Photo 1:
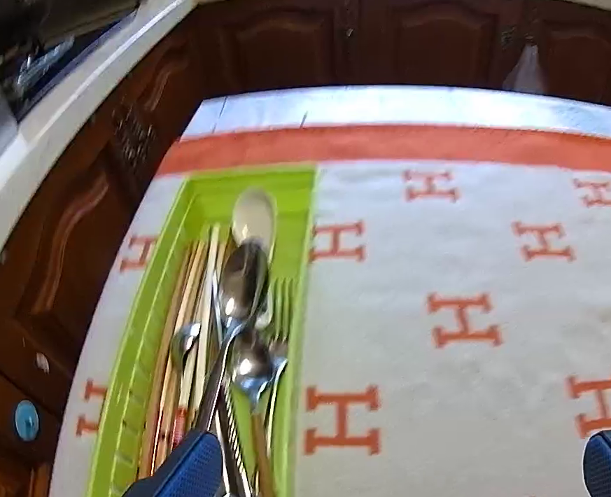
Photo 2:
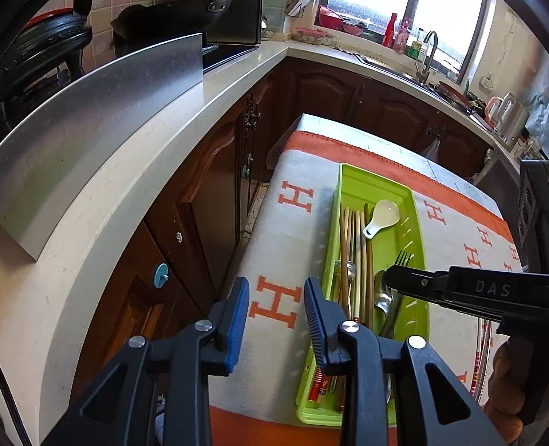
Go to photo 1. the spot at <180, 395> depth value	26.8cm
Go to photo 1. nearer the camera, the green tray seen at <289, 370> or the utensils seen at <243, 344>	The green tray
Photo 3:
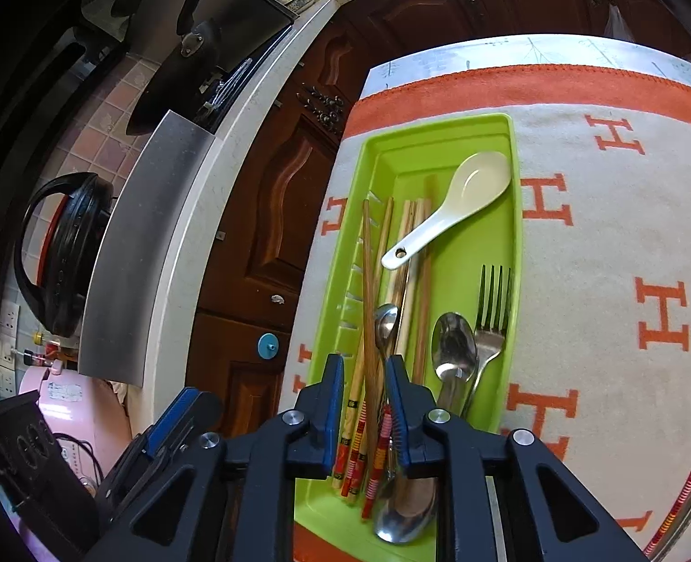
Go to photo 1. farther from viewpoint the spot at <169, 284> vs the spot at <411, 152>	The spot at <411, 152>
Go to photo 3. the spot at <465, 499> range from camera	4.3cm
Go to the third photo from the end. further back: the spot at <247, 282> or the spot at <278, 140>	The spot at <278, 140>
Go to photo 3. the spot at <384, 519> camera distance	12.6cm
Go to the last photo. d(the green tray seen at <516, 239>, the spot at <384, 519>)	18.1cm
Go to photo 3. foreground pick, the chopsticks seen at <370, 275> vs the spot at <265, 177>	The chopsticks seen at <370, 275>
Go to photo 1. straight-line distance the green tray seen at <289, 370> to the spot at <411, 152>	28.4cm
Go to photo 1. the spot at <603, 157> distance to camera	40.4cm
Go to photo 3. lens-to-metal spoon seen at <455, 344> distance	15.1cm
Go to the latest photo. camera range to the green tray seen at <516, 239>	11.8cm
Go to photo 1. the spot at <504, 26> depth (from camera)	82.2cm
